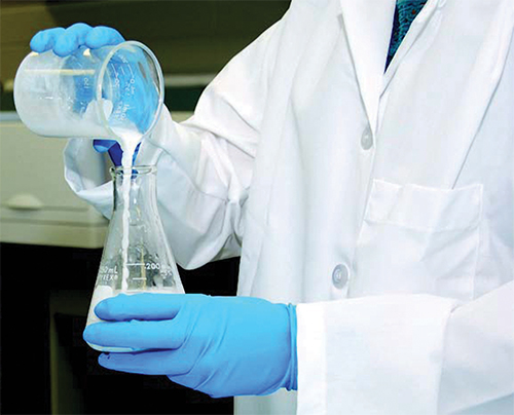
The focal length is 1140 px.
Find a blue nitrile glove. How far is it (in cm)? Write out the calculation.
Position in the image: (200, 340)
Edge pixels: (89, 326), (295, 352)
Span in pixels = √((295 − 89)² + (352 − 326)²) = 208 px
True span ≈ 15.8 cm
Depth = focal length × true span / span in pixels = 1140 × 15.8 / 208 = 86.6 cm
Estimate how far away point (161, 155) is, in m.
1.092
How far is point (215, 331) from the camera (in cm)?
86.9
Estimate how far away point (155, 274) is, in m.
0.925
